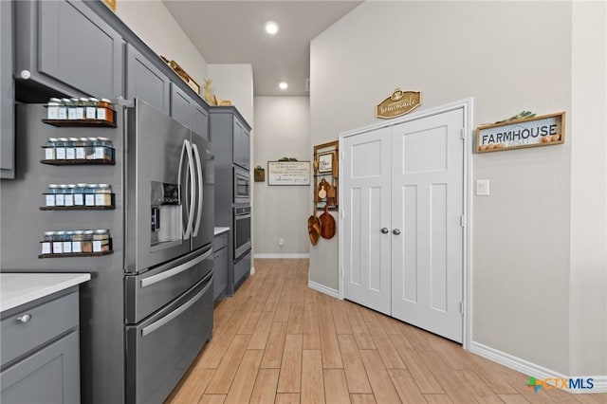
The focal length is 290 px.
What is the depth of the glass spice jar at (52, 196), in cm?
133.4
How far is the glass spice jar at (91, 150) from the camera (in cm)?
134.4
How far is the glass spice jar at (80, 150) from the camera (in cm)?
133.3
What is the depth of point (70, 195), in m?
1.337
